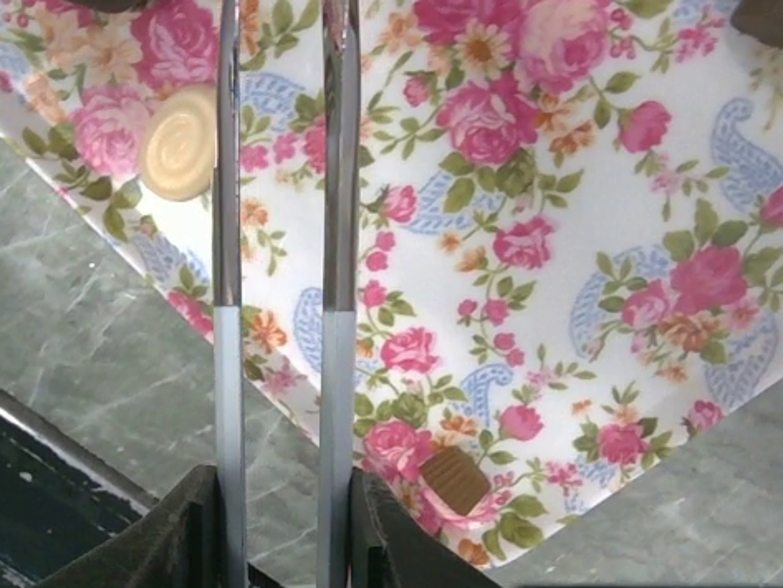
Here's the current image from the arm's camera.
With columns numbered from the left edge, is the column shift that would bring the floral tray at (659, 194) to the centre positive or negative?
negative

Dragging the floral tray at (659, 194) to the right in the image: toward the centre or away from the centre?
away from the centre

